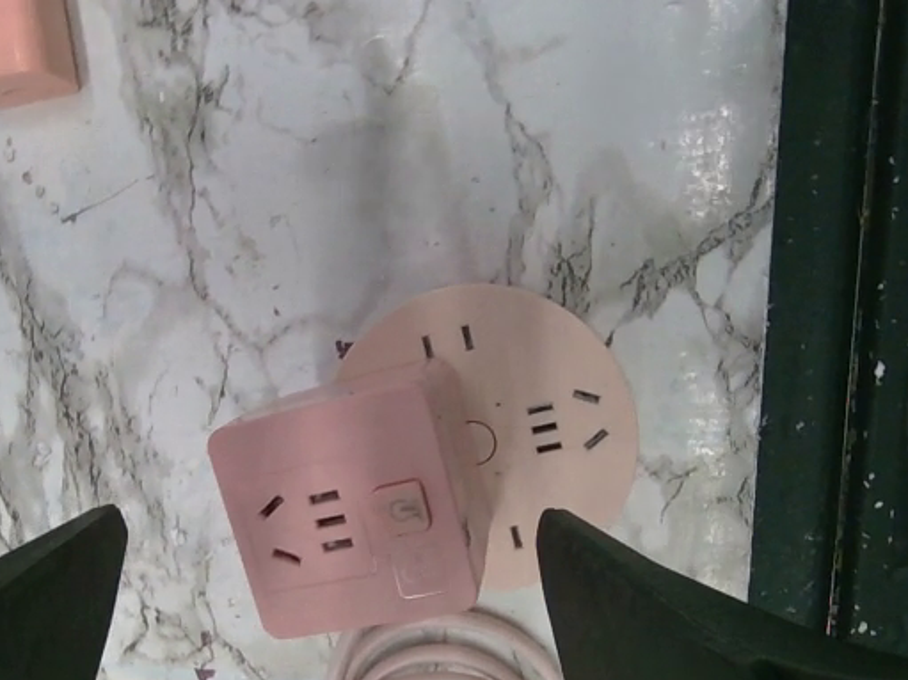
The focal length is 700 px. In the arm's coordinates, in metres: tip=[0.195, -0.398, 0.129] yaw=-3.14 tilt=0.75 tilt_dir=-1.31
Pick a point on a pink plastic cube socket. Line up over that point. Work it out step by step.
Pink plastic cube socket: pixel (347, 522)
Where the gripper would land: (355, 498)
Offset right in the picture ≈ -0.002 m
Offset up in the picture ≈ -0.006 m
Picture right, in the arm's axes = (cos(yaw), sin(yaw)) = (cos(-3.14), sin(-3.14)) = (-1.000, -0.002)
Picture up, in the arm's axes = (-sin(yaw), cos(yaw)) = (0.002, -1.000)
Move = offset right · picture right + offset up · picture up = -0.002 · (-1.000, -0.002) + (-0.006) · (0.002, -1.000) = (0.002, 0.006) m
New position = tip + move = (0.195, -0.398) + (0.002, 0.006) = (0.197, -0.392) m
Distance to move = √(0.002² + 0.006²) = 0.006 m
Lined up before the move (within 0.02 m)? 0.006 < 0.02, so yes
